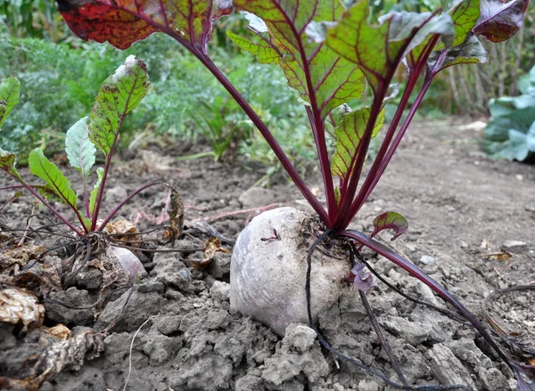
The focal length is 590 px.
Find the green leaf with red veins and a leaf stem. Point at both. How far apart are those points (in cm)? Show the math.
Green leaf with red veins: pixel (117, 102), depth ≈ 52.7 cm
Leaf stem: pixel (392, 127), depth ≈ 46.7 cm
Gap in the image plane ≈ 23.6 cm
Depth gap = 52.7 − 46.7 = 6.0 cm
Straight-line distance = √(gap in the image plane² + depth gap²) = √(23.6² + 6.0²) = 24.4 cm
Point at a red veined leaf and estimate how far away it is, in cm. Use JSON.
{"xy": [390, 224], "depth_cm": 46.5}
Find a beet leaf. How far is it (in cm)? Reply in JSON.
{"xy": [351, 140], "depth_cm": 45.2}
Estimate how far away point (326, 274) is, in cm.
45.9
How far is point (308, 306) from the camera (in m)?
0.445
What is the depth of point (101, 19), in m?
0.422
